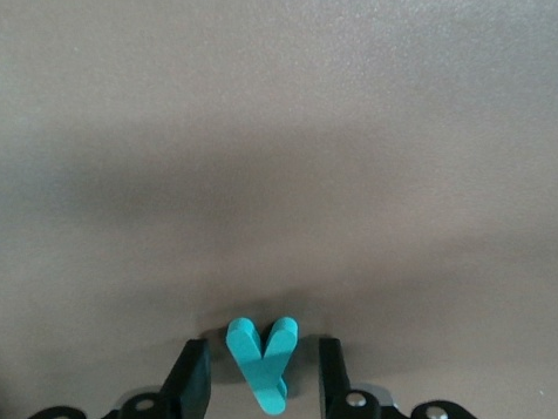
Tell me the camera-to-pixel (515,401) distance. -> 163 millimetres.
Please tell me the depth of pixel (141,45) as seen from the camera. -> 134 millimetres.
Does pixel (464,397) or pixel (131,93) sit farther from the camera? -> Pixel (464,397).
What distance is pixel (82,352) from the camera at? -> 161 millimetres.
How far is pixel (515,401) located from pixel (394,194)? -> 91 millimetres.
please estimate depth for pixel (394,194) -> 144 millimetres.
